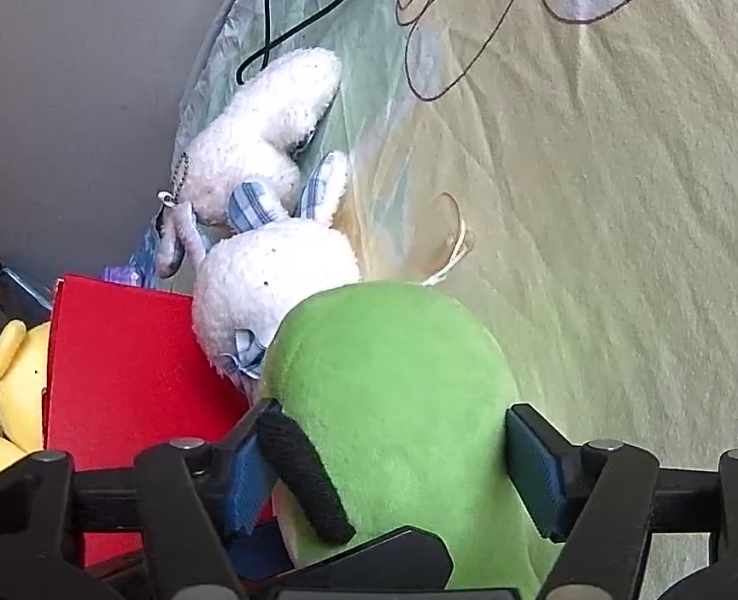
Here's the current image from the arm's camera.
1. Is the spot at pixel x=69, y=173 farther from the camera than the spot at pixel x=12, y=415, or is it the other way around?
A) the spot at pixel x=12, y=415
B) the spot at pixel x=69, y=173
B
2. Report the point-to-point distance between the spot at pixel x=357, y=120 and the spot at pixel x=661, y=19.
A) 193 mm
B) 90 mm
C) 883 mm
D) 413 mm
A
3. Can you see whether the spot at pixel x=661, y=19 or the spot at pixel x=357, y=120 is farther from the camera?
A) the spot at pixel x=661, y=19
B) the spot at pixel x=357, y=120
B
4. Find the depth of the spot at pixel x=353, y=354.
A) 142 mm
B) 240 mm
A
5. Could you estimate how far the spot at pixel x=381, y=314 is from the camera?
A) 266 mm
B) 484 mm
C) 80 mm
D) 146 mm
D
